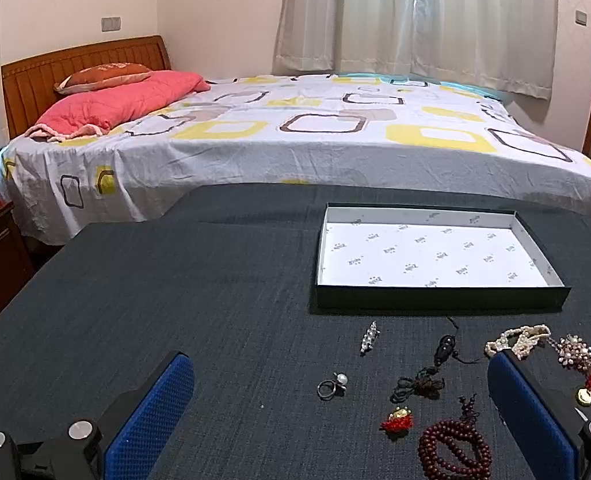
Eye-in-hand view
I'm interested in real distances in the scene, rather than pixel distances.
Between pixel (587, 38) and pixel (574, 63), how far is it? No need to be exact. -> around 21 centimetres
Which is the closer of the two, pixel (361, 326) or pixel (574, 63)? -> pixel (361, 326)
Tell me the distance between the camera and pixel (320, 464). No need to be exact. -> around 24 centimetres
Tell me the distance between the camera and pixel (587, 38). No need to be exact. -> around 136 centimetres
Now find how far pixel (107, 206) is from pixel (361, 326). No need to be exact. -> around 84 centimetres
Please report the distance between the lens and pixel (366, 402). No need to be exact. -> around 29 centimetres
